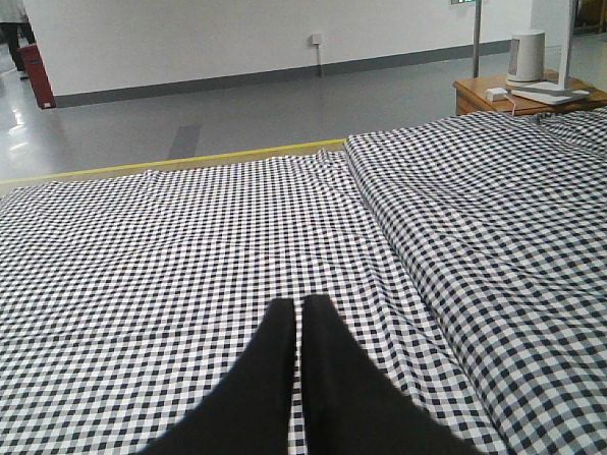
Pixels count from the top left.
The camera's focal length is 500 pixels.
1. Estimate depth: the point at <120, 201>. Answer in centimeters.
134.4 cm
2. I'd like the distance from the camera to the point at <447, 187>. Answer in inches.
41.8 in
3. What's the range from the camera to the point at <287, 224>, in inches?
44.0 in
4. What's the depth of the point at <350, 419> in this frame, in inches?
2.8 in
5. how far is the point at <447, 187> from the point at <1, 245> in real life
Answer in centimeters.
102.3 cm
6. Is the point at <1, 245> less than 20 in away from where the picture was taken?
No
